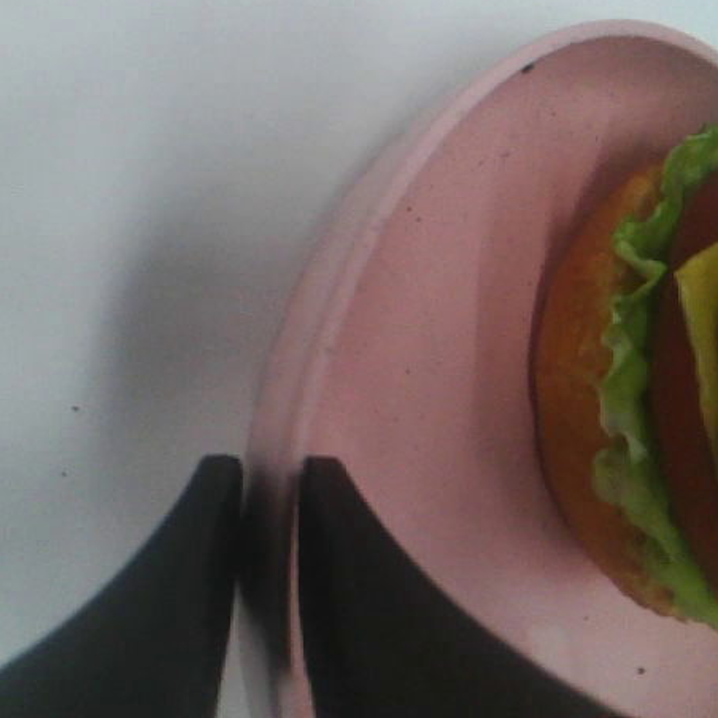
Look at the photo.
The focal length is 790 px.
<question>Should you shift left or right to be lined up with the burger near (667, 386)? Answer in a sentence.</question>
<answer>Aligning the TCP with the burger near (667, 386) requires a shift to the right.</answer>
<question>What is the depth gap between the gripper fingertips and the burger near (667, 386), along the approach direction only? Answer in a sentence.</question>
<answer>The fingertips would come level with the burger near (667, 386) after a forward move of 27 mm.</answer>
